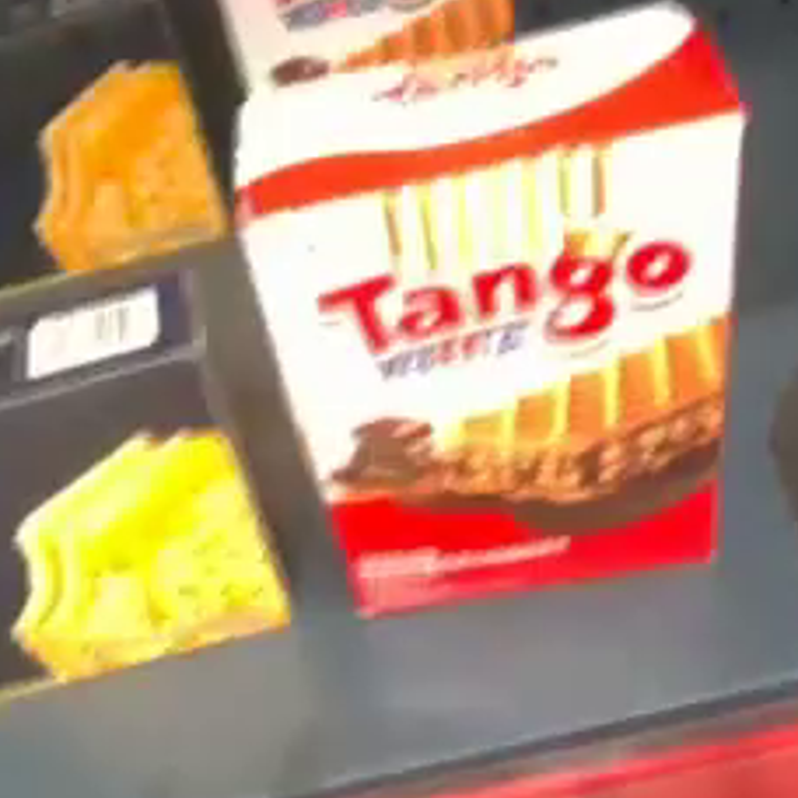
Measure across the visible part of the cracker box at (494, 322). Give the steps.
Real span: about 9.7 cm
Edges: (282, 370), (729, 271)
Span in the image = sqrt((729 - 282)^2 + (370 - 271)^2) = 458 px
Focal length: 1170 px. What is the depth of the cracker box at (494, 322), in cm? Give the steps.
Distance from the camera = focal length * real span / span in the image = 1170 * 9.7 / 458 = 24.8 cm
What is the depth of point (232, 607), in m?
0.324
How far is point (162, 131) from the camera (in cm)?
43.3
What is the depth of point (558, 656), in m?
0.307
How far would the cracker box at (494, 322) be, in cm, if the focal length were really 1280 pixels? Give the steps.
Distance from the camera = focal length * real span / span in the image = 1280 * 9.7 / 458 = 27.1 cm
